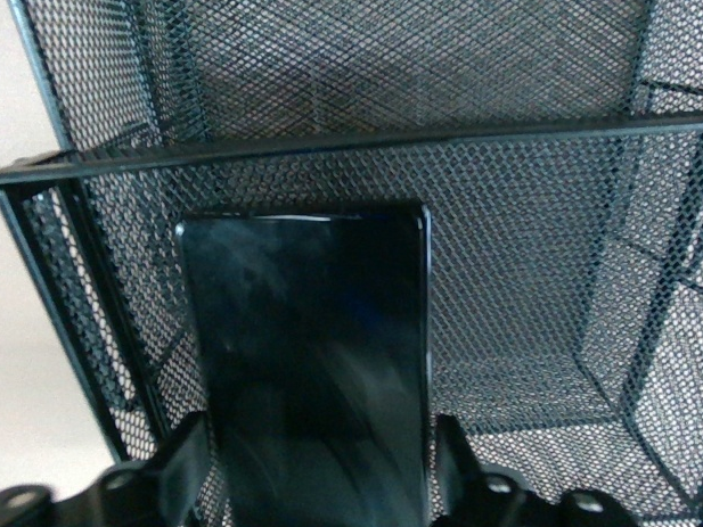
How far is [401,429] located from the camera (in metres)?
0.141

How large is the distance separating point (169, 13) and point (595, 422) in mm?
335

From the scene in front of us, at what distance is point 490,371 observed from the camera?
0.323 m

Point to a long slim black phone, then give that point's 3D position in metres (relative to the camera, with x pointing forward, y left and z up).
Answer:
(308,357), at (0.137, 0.013, -0.029)

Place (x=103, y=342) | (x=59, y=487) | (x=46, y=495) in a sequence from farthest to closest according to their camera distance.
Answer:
(x=59, y=487)
(x=103, y=342)
(x=46, y=495)

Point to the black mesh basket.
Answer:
(523, 279)

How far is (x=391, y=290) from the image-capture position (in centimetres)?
13.0

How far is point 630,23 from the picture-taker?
0.760 ft

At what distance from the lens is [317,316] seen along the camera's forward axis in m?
0.134

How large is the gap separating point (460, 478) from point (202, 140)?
0.212 m

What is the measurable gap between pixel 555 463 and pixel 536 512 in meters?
0.170

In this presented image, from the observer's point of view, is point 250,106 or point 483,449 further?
point 483,449

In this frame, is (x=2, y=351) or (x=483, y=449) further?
(x=2, y=351)

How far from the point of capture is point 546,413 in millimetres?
288

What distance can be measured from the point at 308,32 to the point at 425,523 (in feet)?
0.740

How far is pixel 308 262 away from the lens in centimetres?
12.9

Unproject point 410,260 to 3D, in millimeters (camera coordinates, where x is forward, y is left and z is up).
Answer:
(126, -17, 1)

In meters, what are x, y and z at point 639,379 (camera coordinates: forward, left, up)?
(0.252, -0.168, -0.068)

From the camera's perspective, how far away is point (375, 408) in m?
0.140
